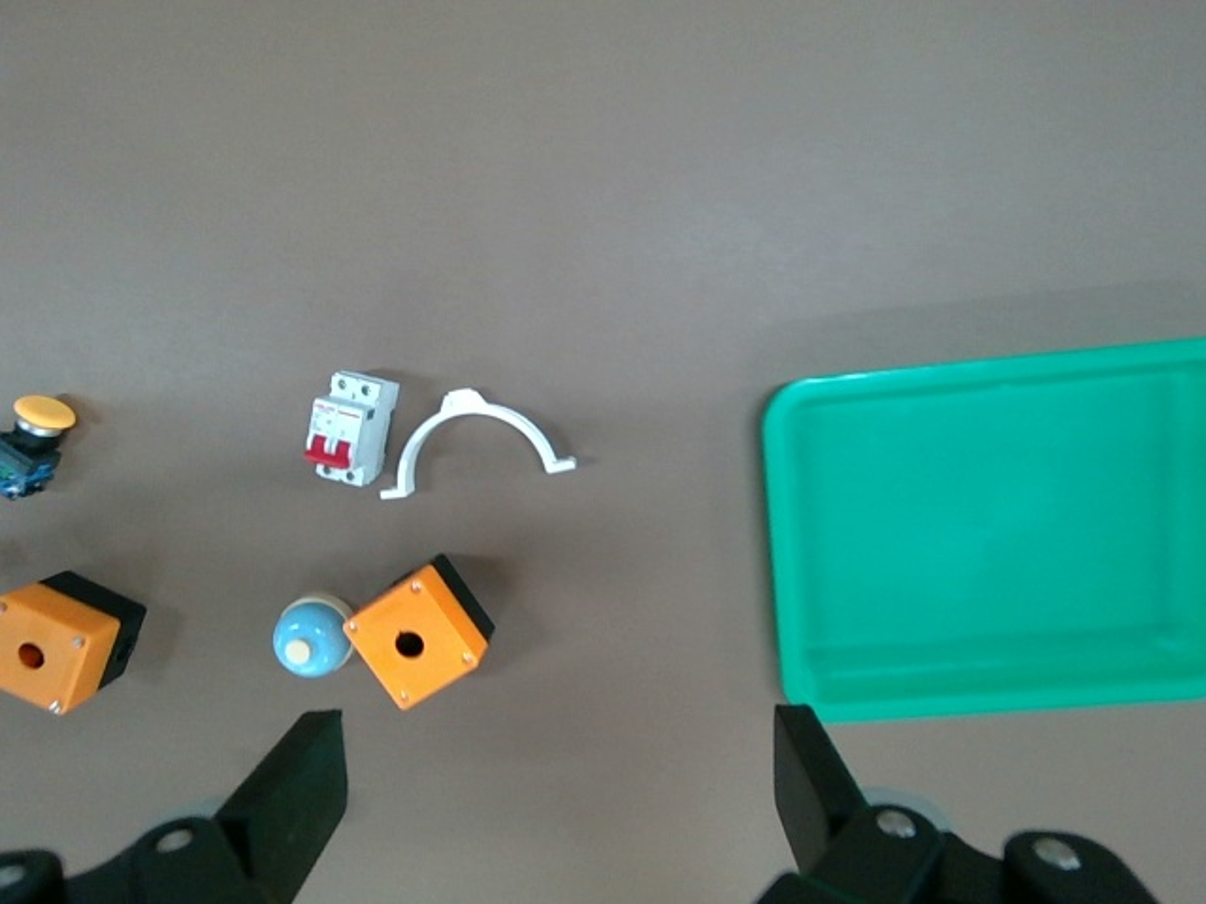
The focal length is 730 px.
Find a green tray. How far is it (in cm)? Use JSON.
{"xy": [990, 522], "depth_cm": 54.4}
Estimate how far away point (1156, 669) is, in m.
0.538
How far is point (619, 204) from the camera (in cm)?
52.6
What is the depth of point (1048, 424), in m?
0.529
